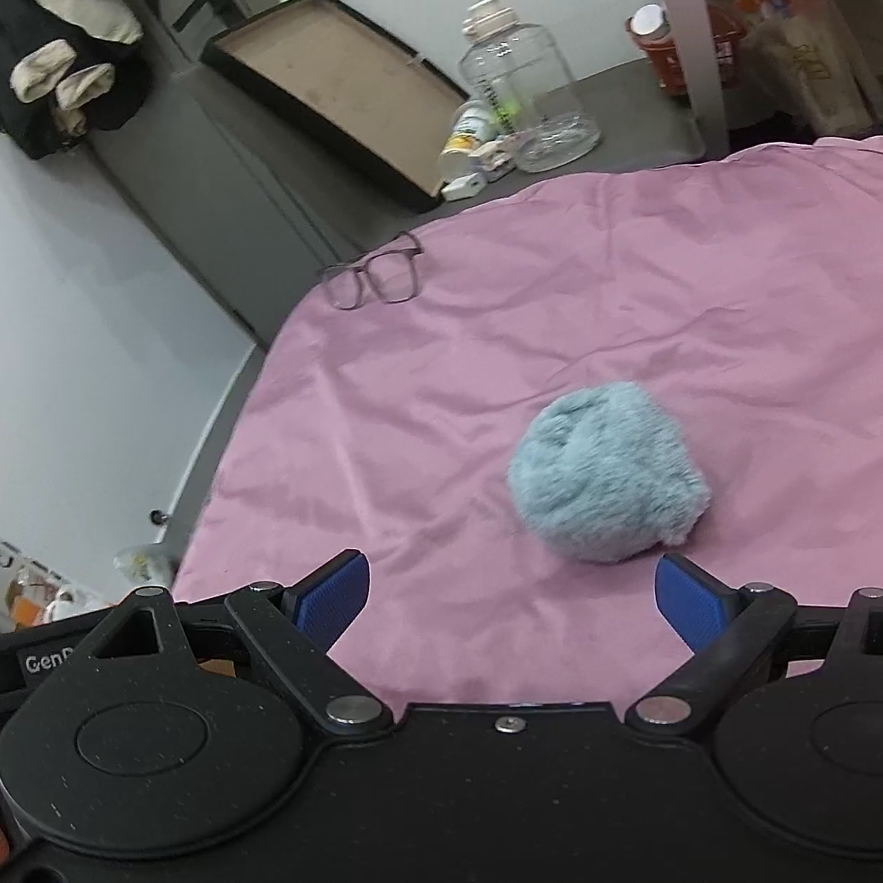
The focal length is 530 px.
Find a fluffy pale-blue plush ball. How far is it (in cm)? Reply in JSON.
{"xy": [608, 481], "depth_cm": 20.5}
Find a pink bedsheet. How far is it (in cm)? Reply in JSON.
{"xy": [778, 333], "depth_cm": 27.2}
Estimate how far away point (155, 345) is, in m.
1.222
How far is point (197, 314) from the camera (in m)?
1.355
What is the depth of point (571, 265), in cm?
39.0
